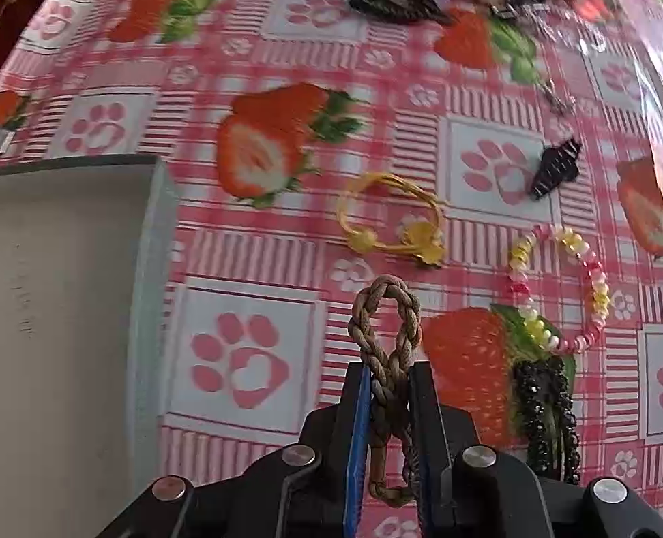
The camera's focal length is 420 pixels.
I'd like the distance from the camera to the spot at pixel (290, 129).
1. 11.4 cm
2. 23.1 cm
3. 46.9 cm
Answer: 2
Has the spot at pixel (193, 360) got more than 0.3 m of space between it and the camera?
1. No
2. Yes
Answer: 1
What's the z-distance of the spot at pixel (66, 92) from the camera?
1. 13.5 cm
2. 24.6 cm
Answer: 2
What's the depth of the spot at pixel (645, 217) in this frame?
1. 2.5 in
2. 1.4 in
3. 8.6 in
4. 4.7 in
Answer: 3
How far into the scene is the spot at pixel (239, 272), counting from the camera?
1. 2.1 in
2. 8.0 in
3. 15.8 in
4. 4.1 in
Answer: 2
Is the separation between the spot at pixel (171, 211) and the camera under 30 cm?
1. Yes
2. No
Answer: 1
